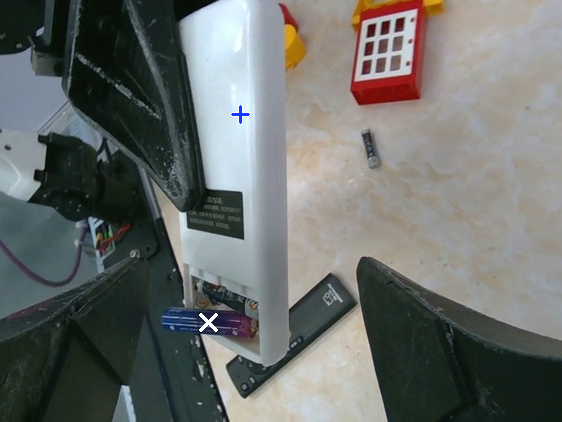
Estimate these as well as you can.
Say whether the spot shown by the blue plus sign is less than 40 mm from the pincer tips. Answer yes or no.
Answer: no
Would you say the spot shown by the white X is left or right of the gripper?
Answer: For the spot shown by the white X, it's left.
